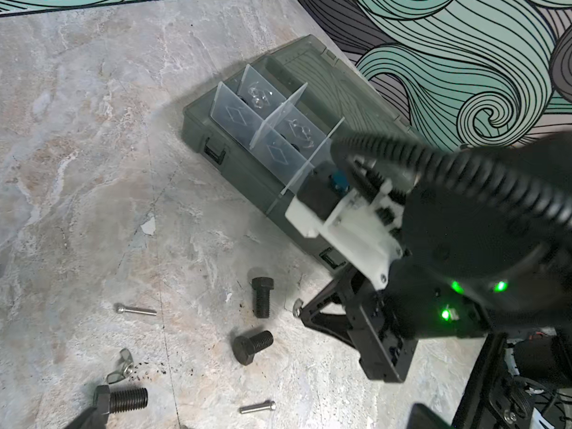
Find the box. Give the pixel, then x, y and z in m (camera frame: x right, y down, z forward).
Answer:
[246,183], at (-0.051, -0.035, 0.398)

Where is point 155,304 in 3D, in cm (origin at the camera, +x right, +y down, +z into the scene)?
(-13.0, 8.4, 29.7)

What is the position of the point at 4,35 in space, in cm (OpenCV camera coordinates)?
(-33.4, -19.8, 35.7)

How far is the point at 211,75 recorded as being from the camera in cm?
49.0

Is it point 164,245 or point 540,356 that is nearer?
point 164,245

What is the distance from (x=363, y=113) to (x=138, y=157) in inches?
15.92

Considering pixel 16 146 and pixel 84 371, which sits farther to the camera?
pixel 16 146

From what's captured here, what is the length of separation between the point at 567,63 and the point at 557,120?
8.7 centimetres

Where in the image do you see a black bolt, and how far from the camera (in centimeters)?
[125,400], 23.8 centimeters

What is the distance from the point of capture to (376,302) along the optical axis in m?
0.219

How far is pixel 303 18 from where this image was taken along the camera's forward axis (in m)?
0.701

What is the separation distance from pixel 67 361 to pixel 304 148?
0.360 metres

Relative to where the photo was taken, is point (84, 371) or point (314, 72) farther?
point (314, 72)

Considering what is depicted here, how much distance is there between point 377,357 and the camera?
218mm

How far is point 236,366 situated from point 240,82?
0.340m

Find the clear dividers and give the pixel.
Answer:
[281, 110]

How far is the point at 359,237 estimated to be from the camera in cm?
20.2

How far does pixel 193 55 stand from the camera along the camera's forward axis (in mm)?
490

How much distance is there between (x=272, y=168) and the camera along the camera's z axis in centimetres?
43.3

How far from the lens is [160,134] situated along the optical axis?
394mm
